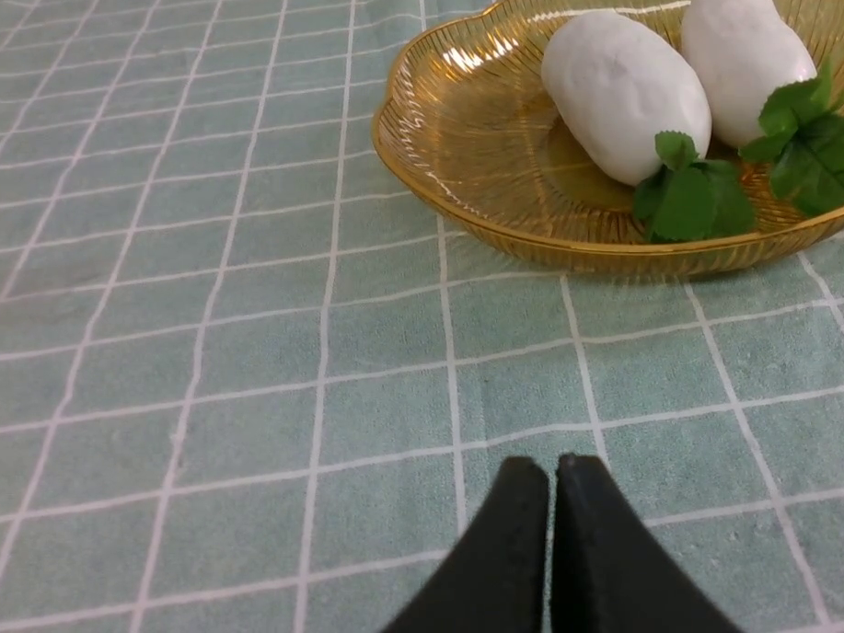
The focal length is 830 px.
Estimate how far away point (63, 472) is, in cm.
28.2
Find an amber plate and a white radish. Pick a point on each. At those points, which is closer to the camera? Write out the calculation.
Amber plate: at (474, 142), depth: about 41.0 cm
White radish: at (625, 91), depth: about 34.3 cm
Comparison: 34.3 < 41.0
Closer to the camera: white radish
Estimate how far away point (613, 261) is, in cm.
29.4
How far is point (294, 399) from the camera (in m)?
0.30
